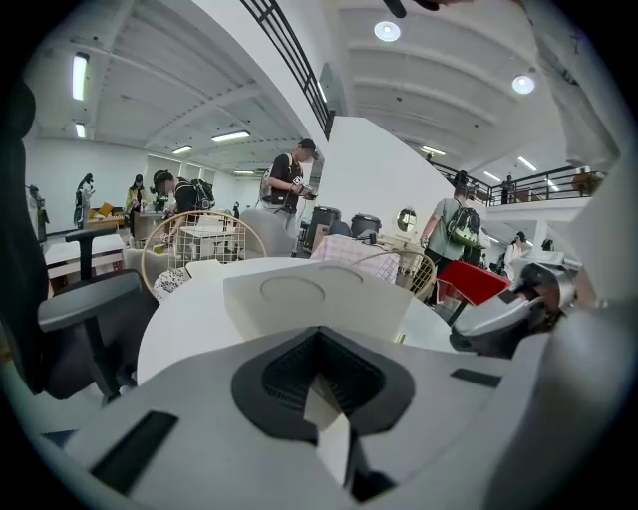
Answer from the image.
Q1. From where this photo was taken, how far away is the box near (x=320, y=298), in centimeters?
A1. 17.7 cm

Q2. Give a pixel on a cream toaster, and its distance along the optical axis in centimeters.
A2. I can't tell, because I don't see any cream toaster.

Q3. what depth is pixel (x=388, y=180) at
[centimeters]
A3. 318.4 cm

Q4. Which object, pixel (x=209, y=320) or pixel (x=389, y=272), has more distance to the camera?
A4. pixel (x=389, y=272)

